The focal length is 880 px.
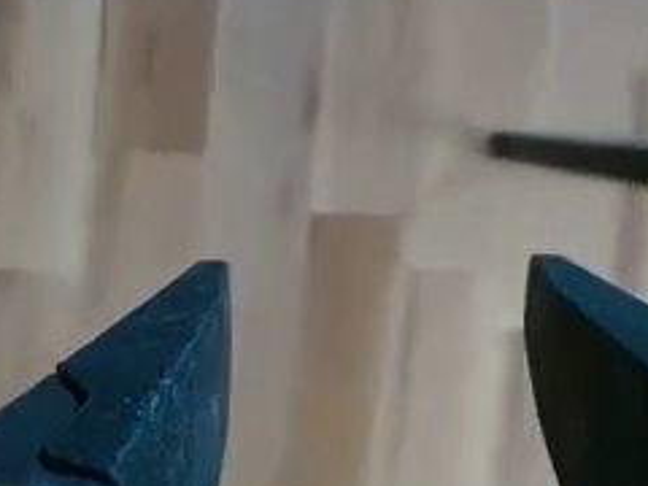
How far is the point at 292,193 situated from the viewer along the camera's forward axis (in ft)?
1.16

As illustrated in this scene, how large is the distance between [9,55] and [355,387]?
19.1 centimetres

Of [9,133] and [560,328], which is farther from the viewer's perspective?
[9,133]

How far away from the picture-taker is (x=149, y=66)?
0.33 m

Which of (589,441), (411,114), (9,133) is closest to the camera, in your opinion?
(589,441)

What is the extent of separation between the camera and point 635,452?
0.269 feet

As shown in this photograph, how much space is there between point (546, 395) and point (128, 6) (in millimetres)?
267

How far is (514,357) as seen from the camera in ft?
1.26

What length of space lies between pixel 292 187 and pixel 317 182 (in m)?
0.01

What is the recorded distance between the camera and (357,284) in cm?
36.5

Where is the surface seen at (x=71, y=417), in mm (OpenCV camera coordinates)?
(-19, 13, 68)

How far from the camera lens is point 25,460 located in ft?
0.20

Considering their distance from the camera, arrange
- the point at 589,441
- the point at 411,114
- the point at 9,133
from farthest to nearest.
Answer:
the point at 411,114, the point at 9,133, the point at 589,441

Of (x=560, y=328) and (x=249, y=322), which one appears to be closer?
(x=560, y=328)

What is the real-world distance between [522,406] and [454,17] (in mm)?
169

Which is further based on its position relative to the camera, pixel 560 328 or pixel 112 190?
pixel 112 190

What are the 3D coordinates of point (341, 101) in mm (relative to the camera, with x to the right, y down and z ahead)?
(7, -57, 349)

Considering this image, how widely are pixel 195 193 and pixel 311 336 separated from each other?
7.6cm

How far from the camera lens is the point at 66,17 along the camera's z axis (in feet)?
1.06

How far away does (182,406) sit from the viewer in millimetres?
77

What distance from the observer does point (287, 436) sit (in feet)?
1.22

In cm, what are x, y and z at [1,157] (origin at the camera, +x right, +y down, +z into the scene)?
(-12.2, -3.2, 32.8)

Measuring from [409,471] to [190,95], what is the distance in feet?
0.60
